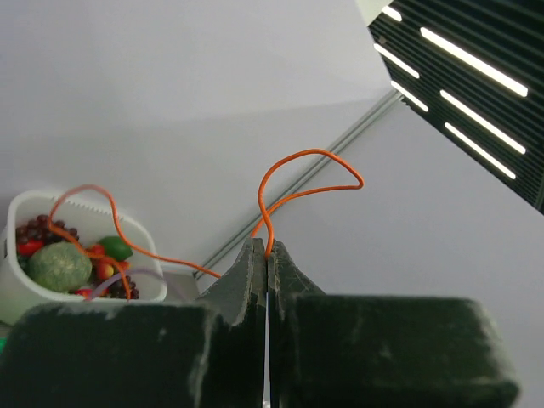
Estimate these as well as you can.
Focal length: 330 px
Q: what depth is the tub at pixel (12, 285) at
(Unit: metres) A rough figure will do. Answer in JSON.
A: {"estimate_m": 0.6}
Q: How far back from the lens is the spot at pixel (285, 243) (metres)? A rough figure will do. Answer in JSON.
A: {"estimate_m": 1.1}
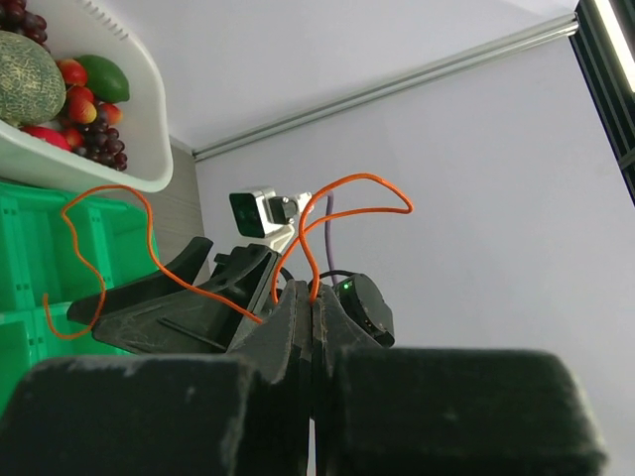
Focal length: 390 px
Q: what depth is the spot at pixel (25, 128) at
(Unit: metres) A rough figure will do. Answer in JSON.
A: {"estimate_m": 0.5}
Q: How far back from the lens is the spot at pixel (476, 79) (metres)? A rough figure will do. Answer in JSON.
A: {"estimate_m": 0.9}
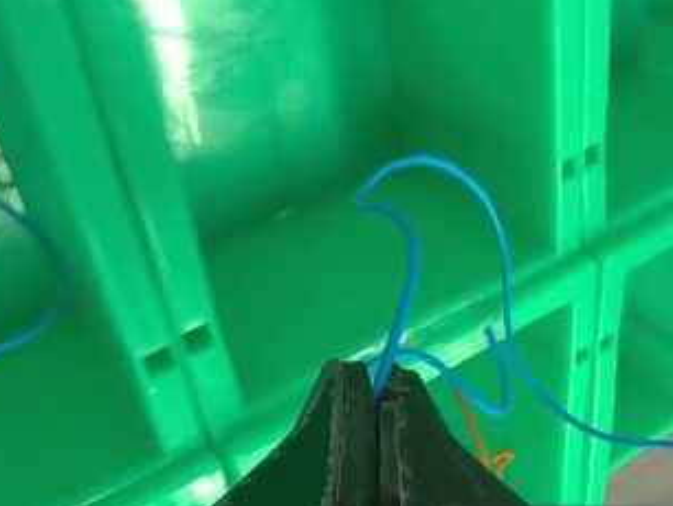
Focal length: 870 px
Q: How far back from the lens is the spot at pixel (56, 471) (metres)? A rough figure will do. Answer in JSON.
A: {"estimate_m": 0.2}
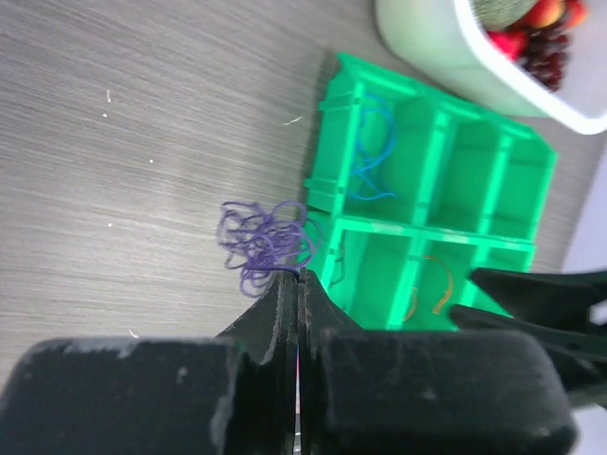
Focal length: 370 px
Q: How far back from the lens is the spot at pixel (85, 327) (metres)? A rough figure will do. Answer in JSON.
A: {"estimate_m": 0.4}
